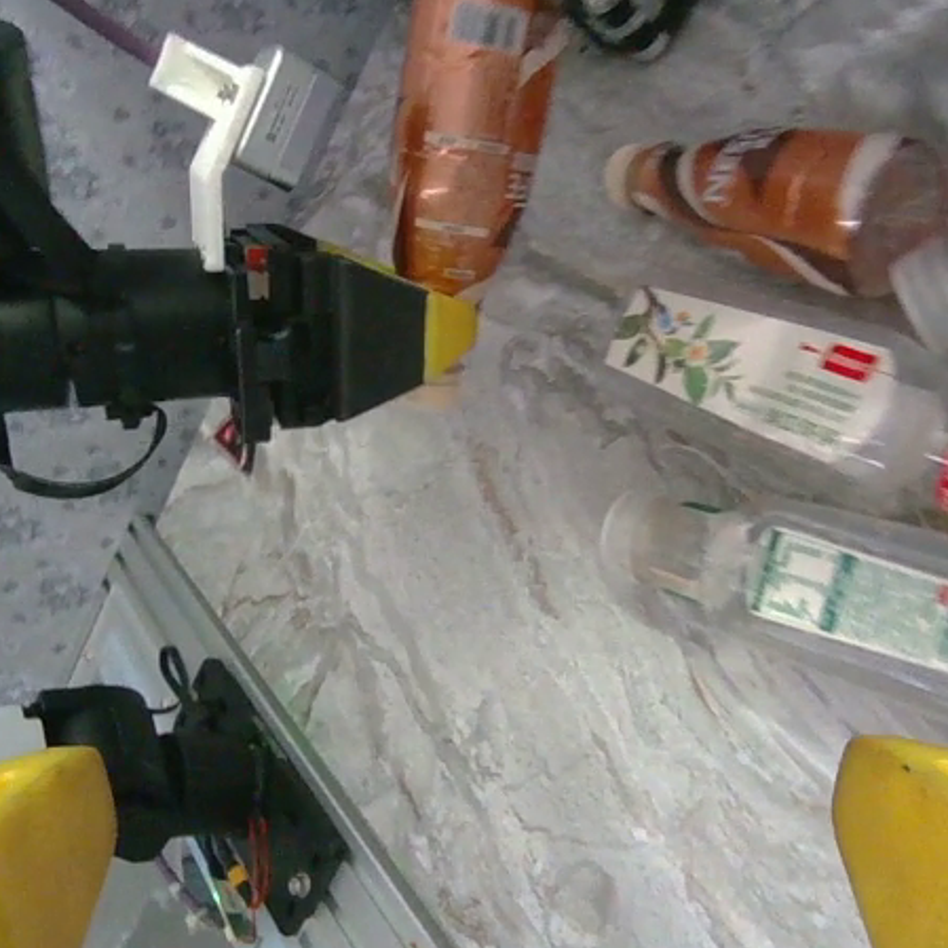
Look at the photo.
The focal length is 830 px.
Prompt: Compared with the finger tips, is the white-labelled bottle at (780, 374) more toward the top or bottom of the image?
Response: top

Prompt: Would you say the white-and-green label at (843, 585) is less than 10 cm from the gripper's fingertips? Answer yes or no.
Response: no

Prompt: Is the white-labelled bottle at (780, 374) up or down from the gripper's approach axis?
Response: down

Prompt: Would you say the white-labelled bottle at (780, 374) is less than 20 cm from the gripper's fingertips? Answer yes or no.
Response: no

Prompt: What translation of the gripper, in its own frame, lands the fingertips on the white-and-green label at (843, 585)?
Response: right 12.2 cm, down 7.6 cm and forward 15.5 cm

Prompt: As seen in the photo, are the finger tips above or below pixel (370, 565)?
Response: below

